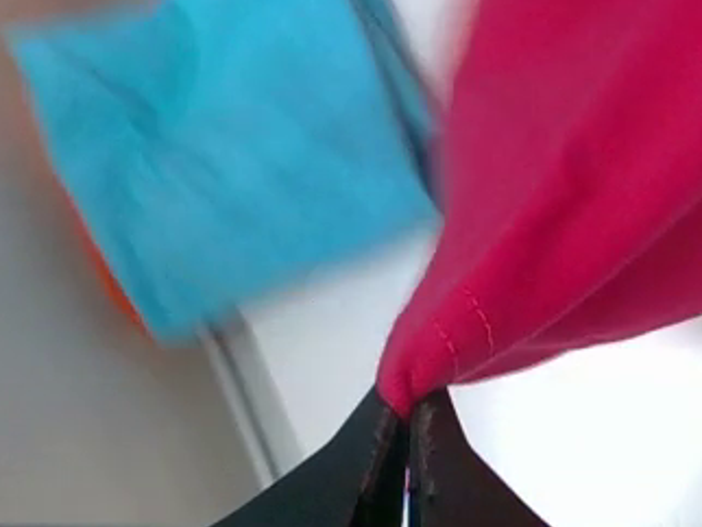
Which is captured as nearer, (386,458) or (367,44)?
(386,458)

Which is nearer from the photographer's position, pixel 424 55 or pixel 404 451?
pixel 404 451

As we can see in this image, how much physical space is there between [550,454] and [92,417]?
0.826 feet

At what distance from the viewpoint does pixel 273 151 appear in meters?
0.456

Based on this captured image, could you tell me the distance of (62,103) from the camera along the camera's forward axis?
49.8 centimetres

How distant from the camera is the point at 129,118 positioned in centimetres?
50.1

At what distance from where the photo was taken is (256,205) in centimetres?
45.9

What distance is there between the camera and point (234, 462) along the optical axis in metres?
0.529

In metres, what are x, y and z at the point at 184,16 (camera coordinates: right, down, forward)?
(-0.093, -0.140, 0.500)

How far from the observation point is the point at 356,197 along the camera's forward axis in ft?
1.428

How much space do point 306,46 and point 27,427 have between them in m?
0.243

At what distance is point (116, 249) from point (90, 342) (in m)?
0.061

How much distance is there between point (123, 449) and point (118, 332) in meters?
0.080

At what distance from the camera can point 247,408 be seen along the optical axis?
523 millimetres

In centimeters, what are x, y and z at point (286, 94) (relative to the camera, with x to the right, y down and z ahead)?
(-3.3, -8.8, 45.8)

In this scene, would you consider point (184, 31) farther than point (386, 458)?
Yes

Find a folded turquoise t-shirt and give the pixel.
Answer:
(216, 138)

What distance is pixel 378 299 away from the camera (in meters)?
0.481
